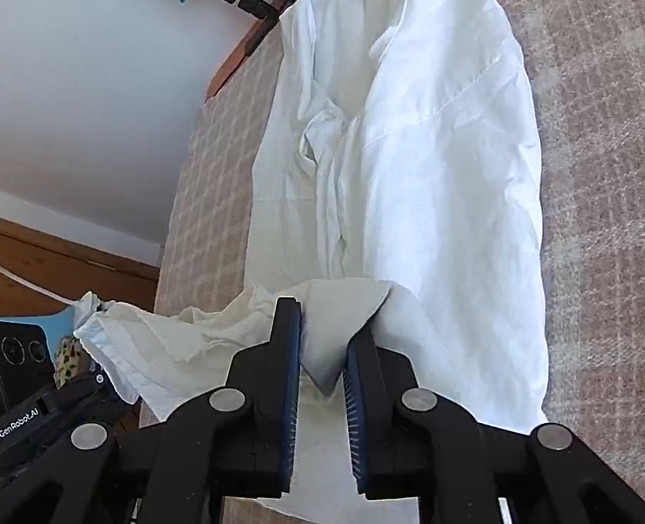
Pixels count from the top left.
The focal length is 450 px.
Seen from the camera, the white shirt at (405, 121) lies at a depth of 19 cm.
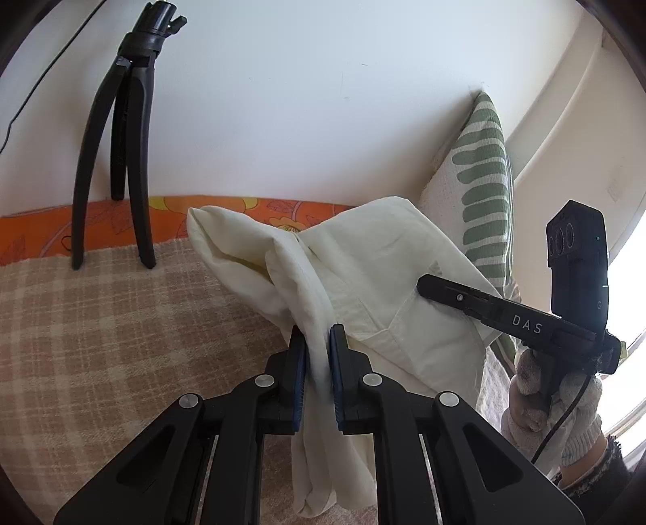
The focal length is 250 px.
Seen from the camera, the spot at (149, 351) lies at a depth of 13 cm.
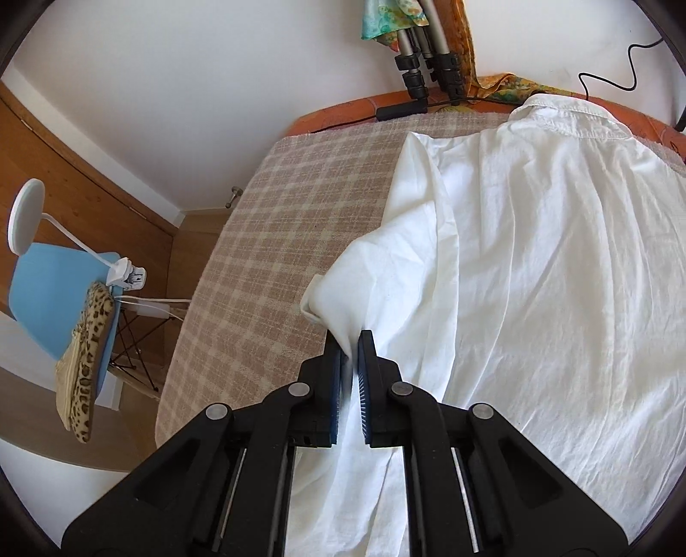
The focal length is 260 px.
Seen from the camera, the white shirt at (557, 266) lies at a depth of 14 cm.
